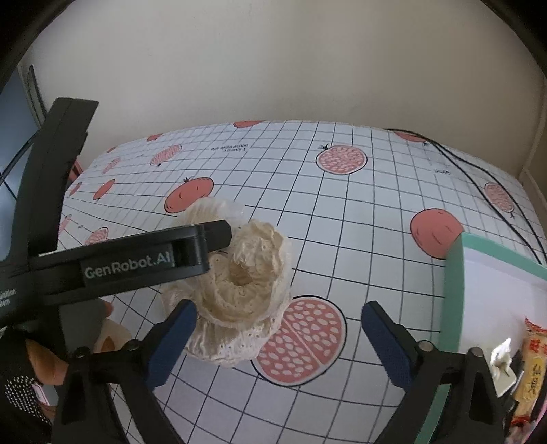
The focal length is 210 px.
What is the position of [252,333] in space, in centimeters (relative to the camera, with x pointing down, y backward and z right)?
(5.8, -12.2, -1.5)

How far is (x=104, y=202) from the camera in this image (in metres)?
0.303

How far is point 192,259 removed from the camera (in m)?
0.072

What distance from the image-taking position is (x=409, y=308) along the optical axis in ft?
0.425

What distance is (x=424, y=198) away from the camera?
7.37 inches

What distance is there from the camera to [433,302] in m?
0.127

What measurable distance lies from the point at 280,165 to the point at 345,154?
3.36 inches

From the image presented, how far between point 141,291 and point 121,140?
79.3 centimetres

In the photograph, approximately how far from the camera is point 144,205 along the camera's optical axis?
0.258 meters

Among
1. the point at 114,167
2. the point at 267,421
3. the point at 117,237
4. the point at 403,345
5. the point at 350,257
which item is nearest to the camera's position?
the point at 403,345

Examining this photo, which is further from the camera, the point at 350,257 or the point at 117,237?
the point at 117,237

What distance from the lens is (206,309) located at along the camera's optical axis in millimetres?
118

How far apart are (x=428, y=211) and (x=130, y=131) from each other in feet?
2.863

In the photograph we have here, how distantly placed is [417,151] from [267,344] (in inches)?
12.25

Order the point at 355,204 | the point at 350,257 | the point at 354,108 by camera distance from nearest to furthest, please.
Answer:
the point at 350,257 → the point at 355,204 → the point at 354,108

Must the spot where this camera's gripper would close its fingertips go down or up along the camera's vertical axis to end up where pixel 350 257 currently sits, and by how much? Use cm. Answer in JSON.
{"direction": "up", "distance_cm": 2.4}

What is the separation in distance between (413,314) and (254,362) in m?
0.121

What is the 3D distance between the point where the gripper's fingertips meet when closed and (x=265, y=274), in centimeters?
1.9

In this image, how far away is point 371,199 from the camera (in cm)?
19.6

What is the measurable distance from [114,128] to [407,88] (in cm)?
94.4

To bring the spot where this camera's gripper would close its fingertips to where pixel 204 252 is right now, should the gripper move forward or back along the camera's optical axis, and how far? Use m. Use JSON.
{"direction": "back", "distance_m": 0.055}

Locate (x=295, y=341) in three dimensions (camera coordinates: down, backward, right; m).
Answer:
(0.069, -0.133, 0.012)

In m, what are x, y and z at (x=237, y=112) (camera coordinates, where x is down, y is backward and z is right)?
(-0.304, -0.424, -0.094)

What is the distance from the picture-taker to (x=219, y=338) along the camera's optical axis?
119mm

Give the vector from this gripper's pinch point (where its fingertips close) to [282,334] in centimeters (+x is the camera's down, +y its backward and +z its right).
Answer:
(2.9, -0.8, 0.3)

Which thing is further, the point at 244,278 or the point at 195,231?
the point at 244,278

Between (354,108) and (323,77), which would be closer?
(323,77)
